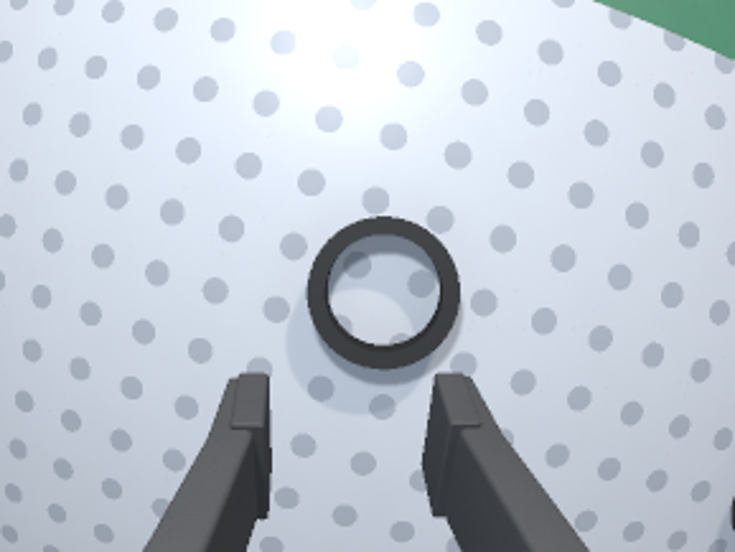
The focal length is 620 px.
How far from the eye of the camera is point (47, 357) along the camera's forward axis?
430 millimetres

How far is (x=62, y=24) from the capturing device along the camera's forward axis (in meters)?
0.405

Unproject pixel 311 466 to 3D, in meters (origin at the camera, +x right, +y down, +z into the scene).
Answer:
(-0.039, 0.138, 0.432)

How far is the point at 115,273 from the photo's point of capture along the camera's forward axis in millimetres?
422

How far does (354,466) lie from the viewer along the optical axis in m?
0.431

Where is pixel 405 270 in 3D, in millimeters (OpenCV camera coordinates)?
(26, -3, 417)

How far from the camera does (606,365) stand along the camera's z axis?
0.419 meters

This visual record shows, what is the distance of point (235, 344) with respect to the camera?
0.425m

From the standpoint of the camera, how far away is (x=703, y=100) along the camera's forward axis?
399 mm

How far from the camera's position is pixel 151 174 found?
1.361 ft

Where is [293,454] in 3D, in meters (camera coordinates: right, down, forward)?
(-0.052, 0.129, 0.431)

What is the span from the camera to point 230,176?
0.414 m
